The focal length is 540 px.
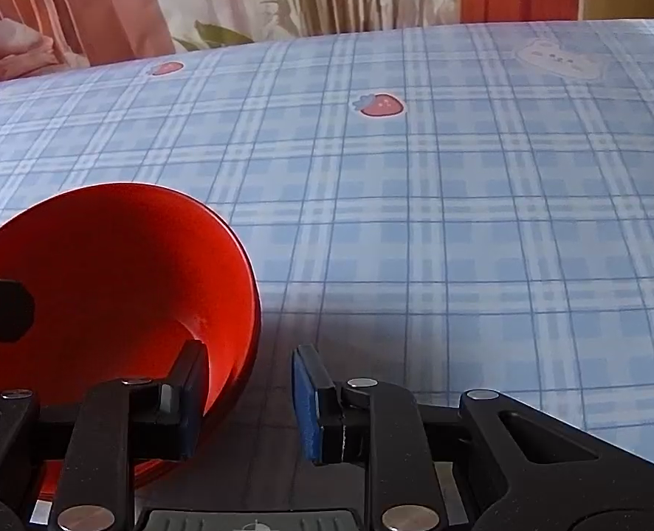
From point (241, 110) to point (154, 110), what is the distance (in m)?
0.066

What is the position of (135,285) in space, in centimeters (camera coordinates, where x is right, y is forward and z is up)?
(-7.0, 19.5, -0.8)

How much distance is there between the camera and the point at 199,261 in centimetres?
17.8

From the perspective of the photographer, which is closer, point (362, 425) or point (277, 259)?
point (362, 425)

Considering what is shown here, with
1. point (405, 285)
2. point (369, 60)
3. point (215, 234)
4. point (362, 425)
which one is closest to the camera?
point (362, 425)

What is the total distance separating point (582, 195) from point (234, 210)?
0.571ft

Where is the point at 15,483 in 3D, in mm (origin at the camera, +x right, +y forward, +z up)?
(-42, 65, -32)

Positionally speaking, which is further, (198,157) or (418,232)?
(198,157)

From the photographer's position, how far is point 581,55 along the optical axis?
336 millimetres

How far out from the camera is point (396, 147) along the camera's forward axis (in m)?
0.289

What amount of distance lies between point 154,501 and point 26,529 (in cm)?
13.9

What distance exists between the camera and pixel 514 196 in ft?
0.832

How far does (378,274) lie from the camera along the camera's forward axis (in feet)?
0.772

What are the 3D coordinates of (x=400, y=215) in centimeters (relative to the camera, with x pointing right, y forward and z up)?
(3.4, 25.6, 2.3)

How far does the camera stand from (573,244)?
23.0 cm

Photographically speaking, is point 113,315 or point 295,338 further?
point 295,338

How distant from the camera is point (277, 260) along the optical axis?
0.248 meters

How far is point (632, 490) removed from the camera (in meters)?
0.061

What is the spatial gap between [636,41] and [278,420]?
0.366 m

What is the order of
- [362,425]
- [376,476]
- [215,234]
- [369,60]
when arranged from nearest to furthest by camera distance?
[376,476] → [362,425] → [215,234] → [369,60]

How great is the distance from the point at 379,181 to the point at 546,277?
0.097 m

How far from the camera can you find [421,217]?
25.4cm

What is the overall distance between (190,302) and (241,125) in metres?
0.168
